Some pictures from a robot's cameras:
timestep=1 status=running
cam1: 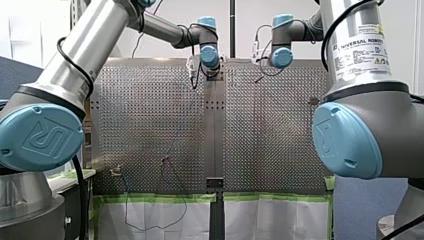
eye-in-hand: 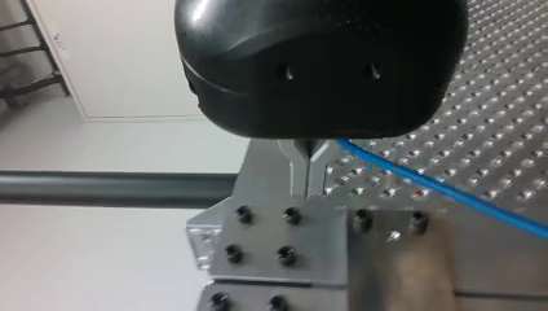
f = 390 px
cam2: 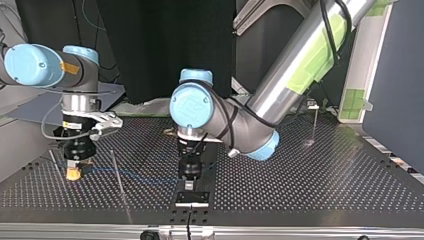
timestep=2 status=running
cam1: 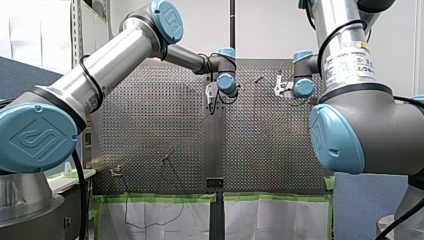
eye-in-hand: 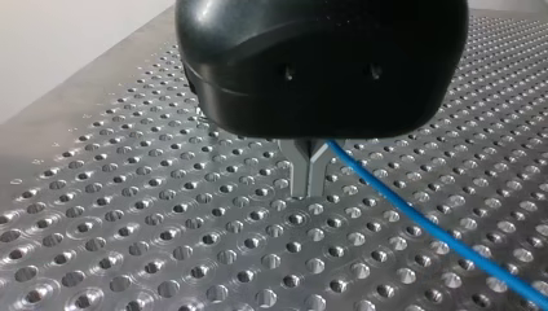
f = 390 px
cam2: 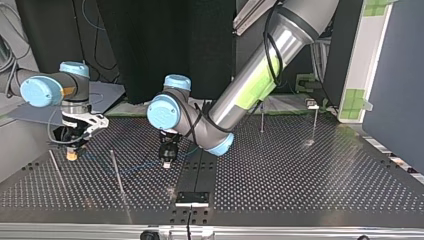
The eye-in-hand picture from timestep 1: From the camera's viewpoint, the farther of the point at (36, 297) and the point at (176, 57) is the point at (176, 57).
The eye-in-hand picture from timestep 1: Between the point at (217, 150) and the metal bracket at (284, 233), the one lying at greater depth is the point at (217, 150).
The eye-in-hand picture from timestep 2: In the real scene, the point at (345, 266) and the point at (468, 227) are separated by 0.08 meters, point to point.
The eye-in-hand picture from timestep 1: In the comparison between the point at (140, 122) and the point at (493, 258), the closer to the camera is the point at (493, 258).
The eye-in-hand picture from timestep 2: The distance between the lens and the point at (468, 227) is 0.21 meters.
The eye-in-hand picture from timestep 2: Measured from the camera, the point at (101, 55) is 0.38 meters away.
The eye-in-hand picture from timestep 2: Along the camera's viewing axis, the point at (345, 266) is 0.18 meters out.
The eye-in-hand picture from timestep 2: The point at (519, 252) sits 0.19 meters from the camera.
